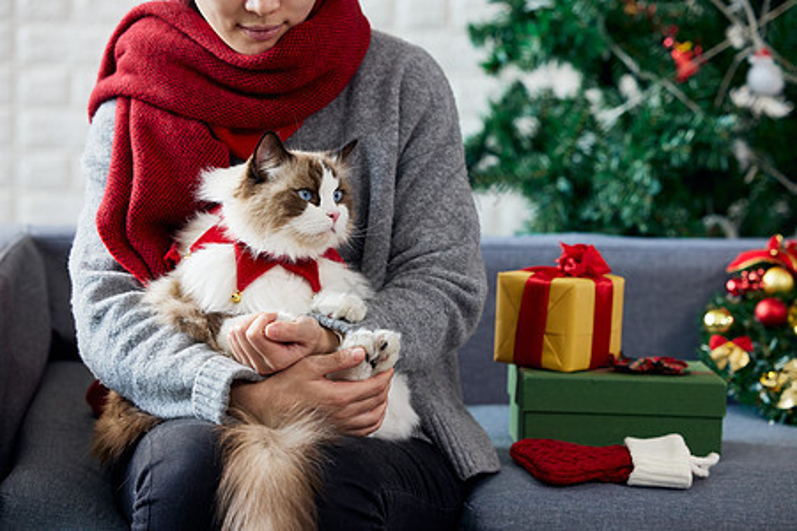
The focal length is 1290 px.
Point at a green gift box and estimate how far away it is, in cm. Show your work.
Position in the image: (617, 406)
Edges: (510, 402), (723, 409)
Apparent span = sqrt((723 - 510)^2 + (409 - 402)^2) = 213 px
Physical span: about 26.6 cm
Distance from the camera = focal length * physical span / apparent span = 1290 * 26.6 / 213 = 161.1 cm
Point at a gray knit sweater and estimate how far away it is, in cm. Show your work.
Position in the image: (385, 248)
Edges: (84, 354), (470, 199)
Apparent span = sqrt((470 - 84)^2 + (354 - 199)^2) = 416 px
Physical span: about 49.8 cm
Distance from the camera = focal length * physical span / apparent span = 1290 * 49.8 / 416 = 154.4 cm
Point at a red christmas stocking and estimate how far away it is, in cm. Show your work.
Position in the image: (613, 462)
Edges: (512, 457), (714, 464)
Apparent span = sqrt((714 - 512)^2 + (464 - 457)^2) = 202 px
Physical span: about 23.6 cm
Distance from the camera = focal length * physical span / apparent span = 1290 * 23.6 / 202 = 150.7 cm
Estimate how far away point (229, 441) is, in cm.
131.8
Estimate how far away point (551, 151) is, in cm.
213.0
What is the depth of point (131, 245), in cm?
148.5
